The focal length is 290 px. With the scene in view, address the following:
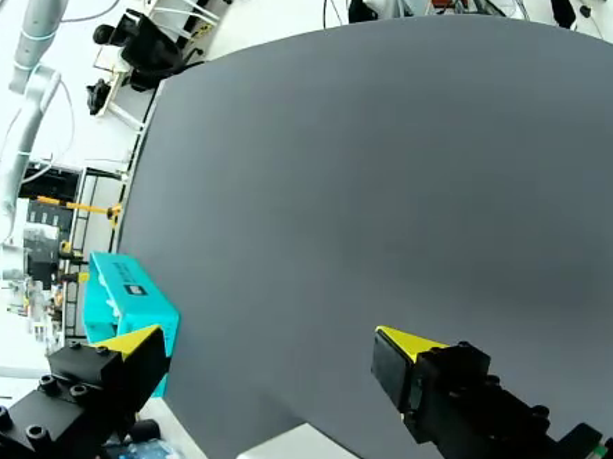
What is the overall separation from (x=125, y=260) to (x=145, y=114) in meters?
2.742

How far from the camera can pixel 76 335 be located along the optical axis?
9.338 feet

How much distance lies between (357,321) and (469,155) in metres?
0.259

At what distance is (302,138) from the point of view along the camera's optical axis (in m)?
0.483

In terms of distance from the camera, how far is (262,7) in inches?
79.27

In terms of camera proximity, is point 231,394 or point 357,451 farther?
point 231,394

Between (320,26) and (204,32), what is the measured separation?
1.851 metres

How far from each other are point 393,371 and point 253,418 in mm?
484

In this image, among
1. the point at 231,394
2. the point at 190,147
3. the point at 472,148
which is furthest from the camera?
the point at 190,147

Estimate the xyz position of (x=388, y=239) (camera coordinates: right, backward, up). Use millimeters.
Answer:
(107, -371, -14)

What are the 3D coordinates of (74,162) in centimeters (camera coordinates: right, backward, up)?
(-240.0, -228.0, 69.9)

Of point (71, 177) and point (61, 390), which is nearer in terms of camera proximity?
point (61, 390)

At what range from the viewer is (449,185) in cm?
33.0

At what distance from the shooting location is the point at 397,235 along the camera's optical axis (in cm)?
36.4

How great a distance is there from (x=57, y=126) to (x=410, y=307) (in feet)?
10.883

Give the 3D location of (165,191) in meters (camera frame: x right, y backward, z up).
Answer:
(-0.409, -0.776, 0.111)

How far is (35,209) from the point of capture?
1851 mm

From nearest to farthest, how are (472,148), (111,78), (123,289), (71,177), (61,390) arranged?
(61,390), (472,148), (123,289), (71,177), (111,78)

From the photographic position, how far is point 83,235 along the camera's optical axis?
105.40 inches

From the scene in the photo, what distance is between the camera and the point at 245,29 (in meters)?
2.097

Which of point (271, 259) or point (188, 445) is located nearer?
point (271, 259)

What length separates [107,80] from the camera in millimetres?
2185

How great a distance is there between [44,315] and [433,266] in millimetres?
3857
